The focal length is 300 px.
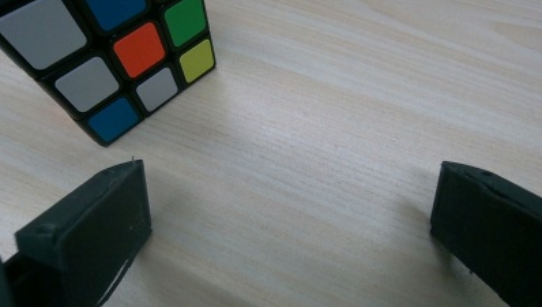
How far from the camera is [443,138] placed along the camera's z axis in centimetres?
11.3

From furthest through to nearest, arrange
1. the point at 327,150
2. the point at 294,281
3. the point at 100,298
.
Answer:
the point at 327,150
the point at 294,281
the point at 100,298

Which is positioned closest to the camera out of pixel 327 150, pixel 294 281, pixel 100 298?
pixel 100 298

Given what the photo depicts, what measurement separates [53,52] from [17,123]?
6.1cm

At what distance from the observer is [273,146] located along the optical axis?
11.0cm

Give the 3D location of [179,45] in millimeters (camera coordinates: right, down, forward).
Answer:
(-32, -38, 103)

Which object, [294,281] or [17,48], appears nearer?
[17,48]

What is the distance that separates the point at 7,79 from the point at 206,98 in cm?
8.6

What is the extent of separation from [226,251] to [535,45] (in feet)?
0.530

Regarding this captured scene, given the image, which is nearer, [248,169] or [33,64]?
[33,64]

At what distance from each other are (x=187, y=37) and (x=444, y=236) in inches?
4.09

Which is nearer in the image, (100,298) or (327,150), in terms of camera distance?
(100,298)

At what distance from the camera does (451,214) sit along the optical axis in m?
0.078

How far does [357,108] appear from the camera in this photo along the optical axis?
11.8 centimetres

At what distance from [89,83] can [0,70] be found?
0.248 feet

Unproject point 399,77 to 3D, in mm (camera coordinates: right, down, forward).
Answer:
(55, -32, 126)

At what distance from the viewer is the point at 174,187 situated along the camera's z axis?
0.102 m

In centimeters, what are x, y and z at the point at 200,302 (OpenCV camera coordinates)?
(-2.0, 4.3, 8.6)

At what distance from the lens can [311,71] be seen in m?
0.127

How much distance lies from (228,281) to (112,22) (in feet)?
0.266

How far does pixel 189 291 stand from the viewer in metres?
0.087

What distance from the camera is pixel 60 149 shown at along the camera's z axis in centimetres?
10.7

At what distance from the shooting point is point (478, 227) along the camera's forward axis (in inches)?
2.76
